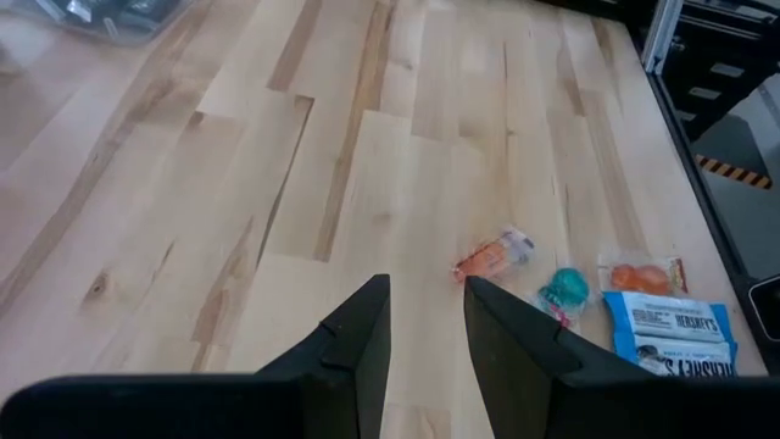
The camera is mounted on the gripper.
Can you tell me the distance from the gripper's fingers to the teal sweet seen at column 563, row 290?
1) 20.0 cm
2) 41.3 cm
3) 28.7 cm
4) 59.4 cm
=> 1
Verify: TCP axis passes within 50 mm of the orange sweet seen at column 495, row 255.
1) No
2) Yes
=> 1
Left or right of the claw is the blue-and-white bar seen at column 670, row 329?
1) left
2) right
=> 2
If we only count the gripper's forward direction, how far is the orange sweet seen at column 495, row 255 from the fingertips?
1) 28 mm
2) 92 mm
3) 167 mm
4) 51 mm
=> 3
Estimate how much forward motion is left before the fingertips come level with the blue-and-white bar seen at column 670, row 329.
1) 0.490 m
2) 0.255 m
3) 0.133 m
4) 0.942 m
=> 3
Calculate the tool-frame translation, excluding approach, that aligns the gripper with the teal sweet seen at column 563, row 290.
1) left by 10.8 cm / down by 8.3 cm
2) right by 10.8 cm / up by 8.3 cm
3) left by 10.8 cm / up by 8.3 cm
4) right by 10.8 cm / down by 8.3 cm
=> 4
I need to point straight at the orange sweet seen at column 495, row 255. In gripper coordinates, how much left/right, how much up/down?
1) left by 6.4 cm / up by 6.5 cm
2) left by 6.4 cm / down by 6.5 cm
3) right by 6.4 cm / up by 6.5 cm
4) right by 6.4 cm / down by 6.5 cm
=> 4
